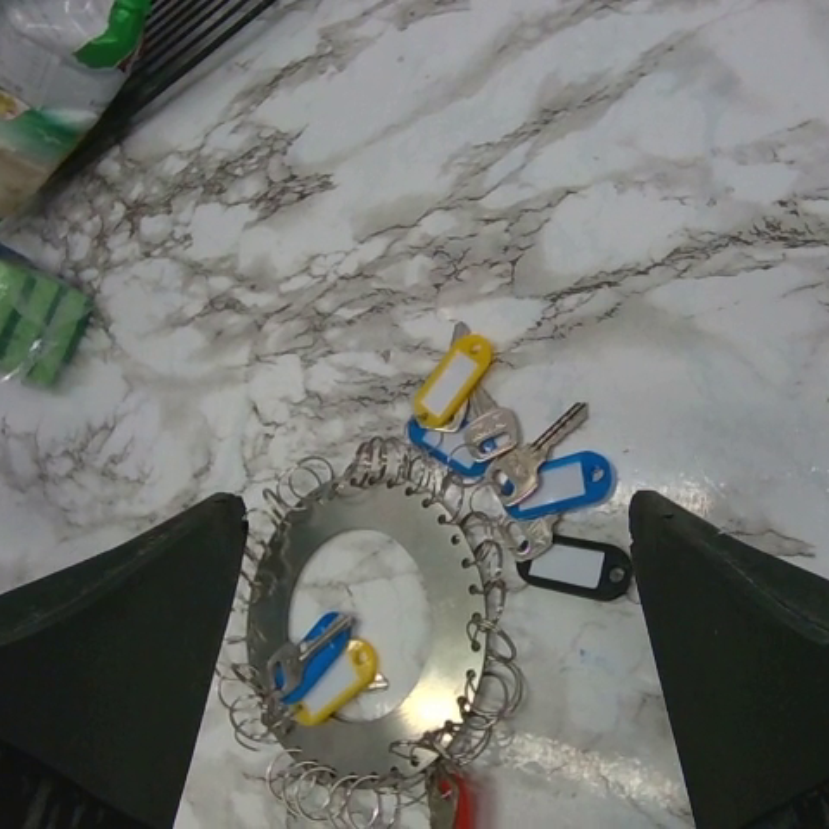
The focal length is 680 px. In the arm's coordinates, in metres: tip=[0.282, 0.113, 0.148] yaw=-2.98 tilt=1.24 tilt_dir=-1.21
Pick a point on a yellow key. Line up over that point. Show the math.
Yellow key: at (465, 363)
Where the gripper would land: (622, 560)
Error right in the picture ≈ -0.063 m
Error up in the picture ≈ 0.092 m
Picture right, in the arm's axes = (cos(yaw), sin(yaw)) = (cos(-2.98), sin(-2.98)) = (-0.987, -0.161)
Picture up, in the arm's axes = (-sin(yaw), cos(yaw)) = (0.161, -0.987)
Move = error right × picture right + error up × picture up = -0.063 × (-0.987, -0.161) + 0.092 × (0.161, -0.987) = (0.077, -0.081) m
Target = tip + move = (0.282, 0.113) + (0.077, -0.081) = (0.359, 0.032) m
Length of the move = √(0.077² + (-0.081)²) = 0.112 m
Lined up before the move (within 0.02 m)? 0.112 ≥ 0.02, so no
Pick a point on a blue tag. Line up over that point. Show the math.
Blue tag: at (581, 479)
Where the gripper would land: (622, 560)
Error right in the picture ≈ -0.013 m
Error up in the picture ≈ 0.033 m
Picture right, in the arm's axes = (cos(yaw), sin(yaw)) = (cos(-2.98), sin(-2.98)) = (-0.987, -0.161)
Picture up, in the arm's axes = (-sin(yaw), cos(yaw)) = (0.161, -0.987)
Move = error right × picture right + error up × picture up = -0.013 × (-0.987, -0.161) + 0.033 × (0.161, -0.987) = (0.018, -0.030) m
Target = tip + move = (0.282, 0.113) + (0.018, -0.030) = (0.300, 0.083) m
Length of the move = √(0.018² + (-0.030)²) = 0.035 m
Lined up before the move (within 0.02 m)? 0.035 ≥ 0.02, so no
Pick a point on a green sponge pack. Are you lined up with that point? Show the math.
Green sponge pack: at (9, 320)
Where the gripper would land: (622, 560)
Error right in the picture ≈ -0.385 m
Error up in the picture ≈ 0.177 m
Picture right, in the arm's axes = (cos(yaw), sin(yaw)) = (cos(-2.98), sin(-2.98)) = (-0.987, -0.161)
Picture up, in the arm's axes = (-sin(yaw), cos(yaw)) = (0.161, -0.987)
Move = error right × picture right + error up × picture up = -0.385 × (-0.987, -0.161) + 0.177 × (0.161, -0.987) = (0.408, -0.113) m
Target = tip + move = (0.282, 0.113) + (0.408, -0.113) = (0.690, 0.000) m
Length of the move = √(0.408² + (-0.113)²) = 0.423 m
Lined up (within 0.02 m)? 0.423 ≥ 0.02, so no
